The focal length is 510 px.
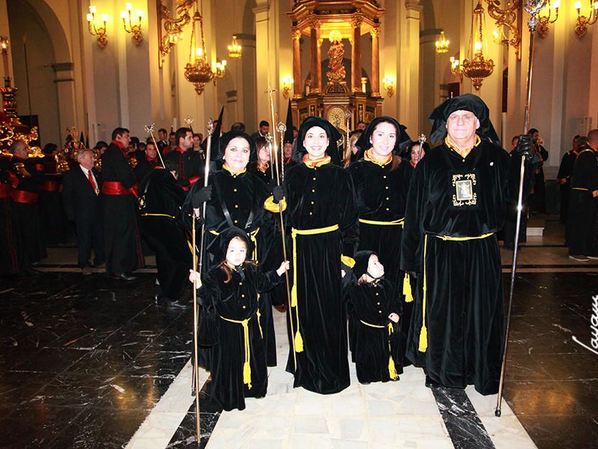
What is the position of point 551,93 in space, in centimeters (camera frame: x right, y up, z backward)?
(615, 317, -1230)

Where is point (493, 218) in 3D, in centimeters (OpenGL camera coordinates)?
(146, 5, -380)

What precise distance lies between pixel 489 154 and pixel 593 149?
17.6 ft

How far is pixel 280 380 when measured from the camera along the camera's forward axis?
4296mm

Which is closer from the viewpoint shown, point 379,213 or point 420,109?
point 379,213

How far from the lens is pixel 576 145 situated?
1022 centimetres

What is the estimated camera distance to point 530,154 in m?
3.58

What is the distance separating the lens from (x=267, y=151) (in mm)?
5760

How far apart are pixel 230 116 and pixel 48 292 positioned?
18.7 metres

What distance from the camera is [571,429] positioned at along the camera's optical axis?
3.41 meters

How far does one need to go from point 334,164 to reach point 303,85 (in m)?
25.9

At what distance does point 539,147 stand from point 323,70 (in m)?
20.4

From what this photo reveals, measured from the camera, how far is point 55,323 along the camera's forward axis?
19.0ft

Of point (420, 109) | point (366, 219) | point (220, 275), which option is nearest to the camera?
point (220, 275)

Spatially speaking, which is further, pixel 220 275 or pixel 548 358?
pixel 548 358

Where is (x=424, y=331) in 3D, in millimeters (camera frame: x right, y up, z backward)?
(994, -845, -4019)

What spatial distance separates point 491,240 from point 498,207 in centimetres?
26

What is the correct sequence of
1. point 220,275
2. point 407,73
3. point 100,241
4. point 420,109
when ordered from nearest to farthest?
1. point 220,275
2. point 100,241
3. point 407,73
4. point 420,109

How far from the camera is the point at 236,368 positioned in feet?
12.2

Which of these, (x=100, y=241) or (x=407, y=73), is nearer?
(x=100, y=241)

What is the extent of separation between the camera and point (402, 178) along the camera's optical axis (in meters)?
4.26

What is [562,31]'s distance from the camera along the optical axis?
11.9m

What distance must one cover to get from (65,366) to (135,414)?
1.27 metres
